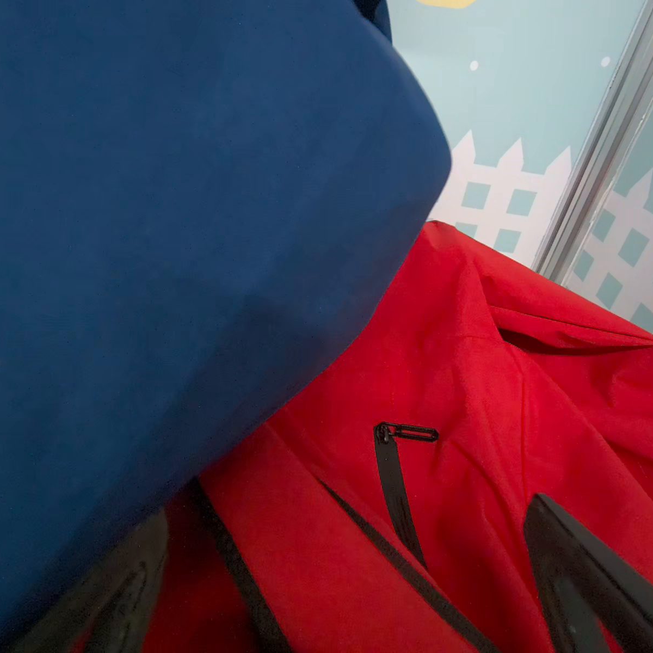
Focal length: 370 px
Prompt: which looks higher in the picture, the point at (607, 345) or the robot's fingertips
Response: In the picture, the point at (607, 345) appears higher than the robot's fingertips.

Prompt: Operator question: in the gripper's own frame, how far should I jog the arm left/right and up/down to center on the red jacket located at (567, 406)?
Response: Move the gripper 135 millimetres to the right and 59 millimetres down.

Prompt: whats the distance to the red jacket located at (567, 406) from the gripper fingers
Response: 188 millimetres from the fingertips.

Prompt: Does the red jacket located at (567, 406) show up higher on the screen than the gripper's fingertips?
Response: Yes.

